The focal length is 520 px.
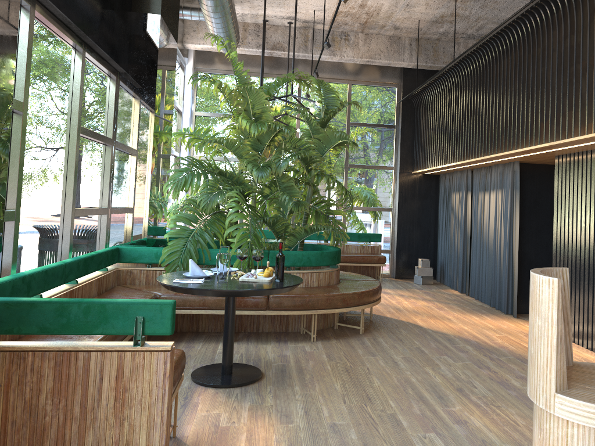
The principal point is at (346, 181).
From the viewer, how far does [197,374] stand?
3.90 m

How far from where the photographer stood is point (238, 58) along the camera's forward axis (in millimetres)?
9650

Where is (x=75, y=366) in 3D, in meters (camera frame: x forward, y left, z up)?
(2.40, 1.26, -0.86)

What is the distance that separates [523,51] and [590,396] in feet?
15.4

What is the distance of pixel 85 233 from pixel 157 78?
1.74 meters

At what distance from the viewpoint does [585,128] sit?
15.3 feet

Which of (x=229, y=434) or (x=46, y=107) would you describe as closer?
(x=229, y=434)

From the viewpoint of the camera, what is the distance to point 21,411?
236cm

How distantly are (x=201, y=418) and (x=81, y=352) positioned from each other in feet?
3.53

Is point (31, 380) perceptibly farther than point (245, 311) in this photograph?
No

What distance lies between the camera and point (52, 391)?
2.38 metres

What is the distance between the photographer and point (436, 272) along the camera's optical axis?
9.72 metres

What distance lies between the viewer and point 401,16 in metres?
8.35

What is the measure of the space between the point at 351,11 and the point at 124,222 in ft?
16.1

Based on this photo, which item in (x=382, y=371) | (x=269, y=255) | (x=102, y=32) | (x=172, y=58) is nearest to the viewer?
(x=382, y=371)

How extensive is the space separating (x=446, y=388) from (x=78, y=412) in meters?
2.55

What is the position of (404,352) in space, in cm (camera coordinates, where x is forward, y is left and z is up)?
(483, -54, -160)

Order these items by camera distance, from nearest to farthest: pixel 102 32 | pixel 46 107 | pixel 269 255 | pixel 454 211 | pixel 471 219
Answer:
pixel 46 107, pixel 102 32, pixel 269 255, pixel 471 219, pixel 454 211

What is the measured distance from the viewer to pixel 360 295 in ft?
17.4

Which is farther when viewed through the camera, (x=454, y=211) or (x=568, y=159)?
(x=454, y=211)

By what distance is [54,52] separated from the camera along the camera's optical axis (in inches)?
154

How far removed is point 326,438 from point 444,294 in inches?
217

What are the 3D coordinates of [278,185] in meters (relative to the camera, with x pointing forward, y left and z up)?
(6.11, 0.81, -0.04)
